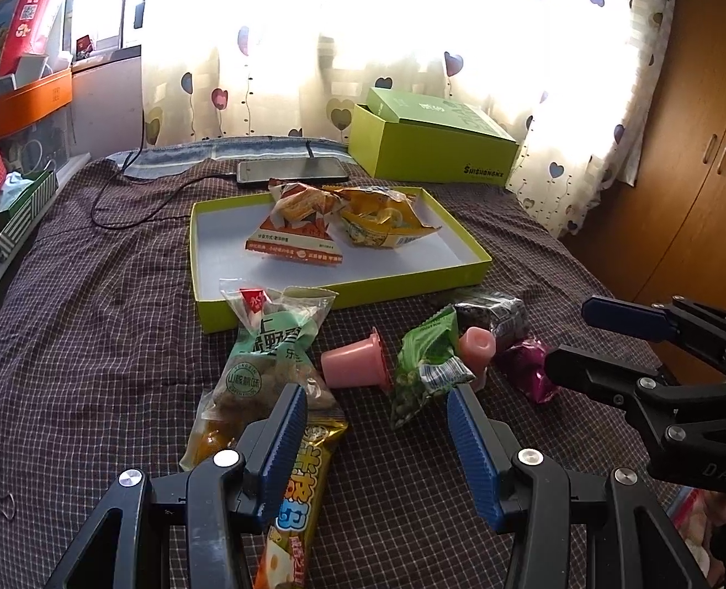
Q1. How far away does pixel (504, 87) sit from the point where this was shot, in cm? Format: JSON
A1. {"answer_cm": 66.3}

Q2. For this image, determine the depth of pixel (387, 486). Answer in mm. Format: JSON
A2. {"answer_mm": 186}

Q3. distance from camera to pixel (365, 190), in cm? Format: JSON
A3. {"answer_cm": 33.7}

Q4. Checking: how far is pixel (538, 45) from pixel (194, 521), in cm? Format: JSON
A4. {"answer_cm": 98.2}

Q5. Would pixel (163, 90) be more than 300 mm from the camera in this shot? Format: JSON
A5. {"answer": true}

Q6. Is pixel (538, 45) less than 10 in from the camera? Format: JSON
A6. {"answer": false}

